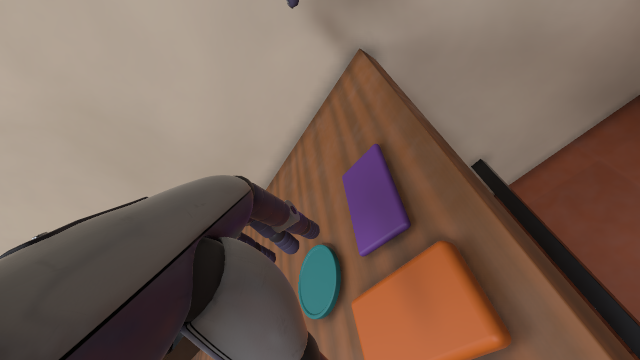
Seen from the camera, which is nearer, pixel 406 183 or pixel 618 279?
pixel 406 183

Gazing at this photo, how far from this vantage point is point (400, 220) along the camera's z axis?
300 mm

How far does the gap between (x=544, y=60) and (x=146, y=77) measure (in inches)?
37.34

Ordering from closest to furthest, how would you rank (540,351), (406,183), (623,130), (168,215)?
1. (168,215)
2. (540,351)
3. (406,183)
4. (623,130)

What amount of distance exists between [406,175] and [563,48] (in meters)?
0.662

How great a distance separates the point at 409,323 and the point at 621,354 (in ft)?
0.447

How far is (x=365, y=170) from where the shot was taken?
38.5 centimetres

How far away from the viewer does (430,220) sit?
0.919 feet

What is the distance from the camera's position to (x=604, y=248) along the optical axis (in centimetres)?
74.3

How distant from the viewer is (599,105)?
0.781m

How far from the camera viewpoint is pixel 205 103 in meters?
0.585

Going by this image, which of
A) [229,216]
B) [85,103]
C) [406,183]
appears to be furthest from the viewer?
[85,103]

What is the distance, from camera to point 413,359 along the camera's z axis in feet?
0.740

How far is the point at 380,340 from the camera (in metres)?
0.260

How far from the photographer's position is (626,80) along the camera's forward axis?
2.391 ft

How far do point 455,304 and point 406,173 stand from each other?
0.164 metres

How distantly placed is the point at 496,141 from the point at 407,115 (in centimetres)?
64.4

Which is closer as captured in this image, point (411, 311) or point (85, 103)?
point (411, 311)

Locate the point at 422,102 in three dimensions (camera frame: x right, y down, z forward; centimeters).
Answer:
(27.4, -20.8, 67.4)

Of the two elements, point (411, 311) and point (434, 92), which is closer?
point (411, 311)

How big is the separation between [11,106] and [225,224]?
30.24 inches

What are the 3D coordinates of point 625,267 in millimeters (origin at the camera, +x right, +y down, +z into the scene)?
(849, 243, 700)

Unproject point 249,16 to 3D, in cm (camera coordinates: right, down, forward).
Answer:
(-13.5, -31.2, 48.1)
